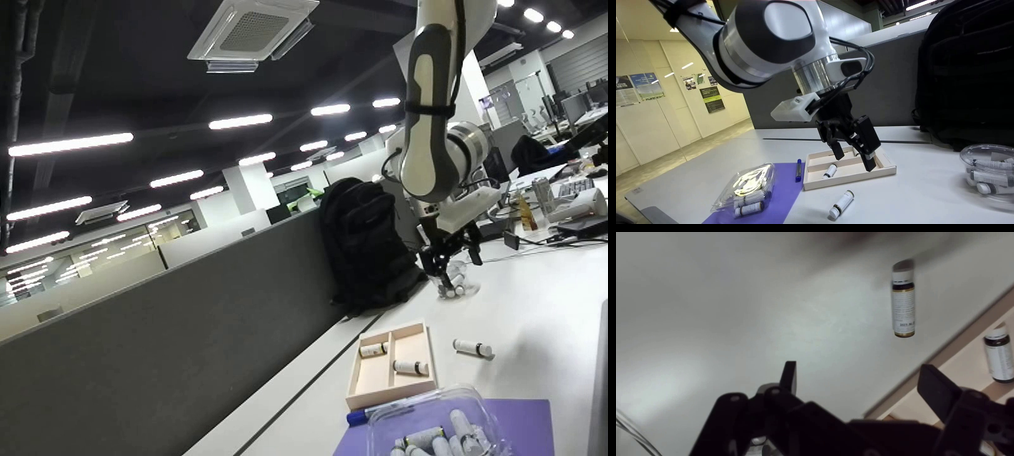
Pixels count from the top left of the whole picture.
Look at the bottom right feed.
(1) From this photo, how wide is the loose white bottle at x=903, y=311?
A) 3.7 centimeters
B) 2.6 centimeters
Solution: B) 2.6 centimeters
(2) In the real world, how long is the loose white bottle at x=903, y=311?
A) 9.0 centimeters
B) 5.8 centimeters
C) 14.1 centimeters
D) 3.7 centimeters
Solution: A) 9.0 centimeters
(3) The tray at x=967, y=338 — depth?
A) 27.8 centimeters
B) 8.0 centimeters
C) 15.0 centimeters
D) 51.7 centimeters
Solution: A) 27.8 centimeters
